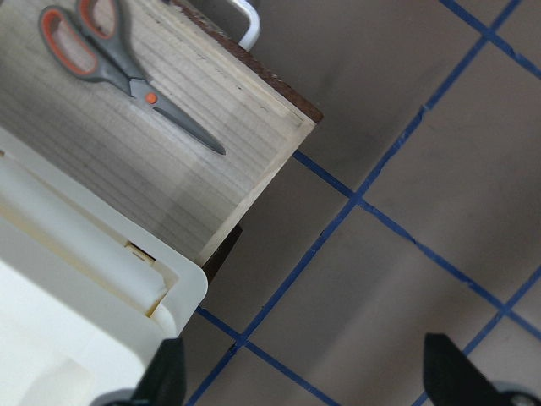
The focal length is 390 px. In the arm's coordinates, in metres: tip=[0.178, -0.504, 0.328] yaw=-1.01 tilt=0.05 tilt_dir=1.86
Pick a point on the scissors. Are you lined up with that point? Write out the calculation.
Scissors: at (113, 67)
Going straight down, the gripper lands at: (296, 223)
Gap right in the image ≈ -0.160 m
Gap up in the image ≈ 0.162 m
Image right, in the arm's axes = (cos(yaw), sin(yaw)) = (cos(-1.01), sin(-1.01)) = (0.532, -0.847)
Image up, in the arm's axes = (-sin(yaw), cos(yaw)) = (0.847, 0.532)
Move = gap right × image right + gap up × image up = -0.160 × (0.532, -0.847) + 0.162 × (0.847, 0.532) = (0.052, 0.222) m
Goal = tip + move = (0.178, -0.504) + (0.052, 0.222) = (0.230, -0.282) m
Length of the move = √(0.052² + 0.222²) = 0.228 m
Lined up (within 0.02 m)? 0.228 ≥ 0.02, so no
